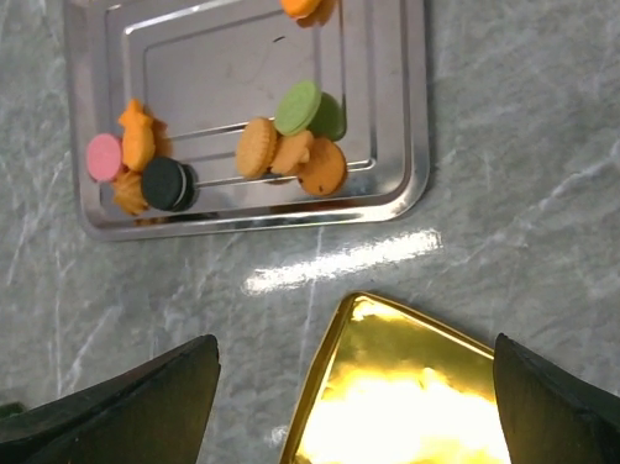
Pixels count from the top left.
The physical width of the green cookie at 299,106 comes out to 4 cm.
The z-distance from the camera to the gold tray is 37 cm.
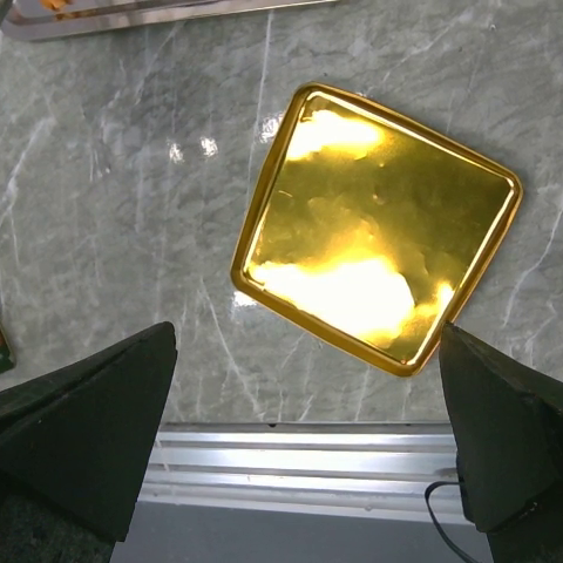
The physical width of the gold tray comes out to 18 cm.
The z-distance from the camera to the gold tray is 35 cm.
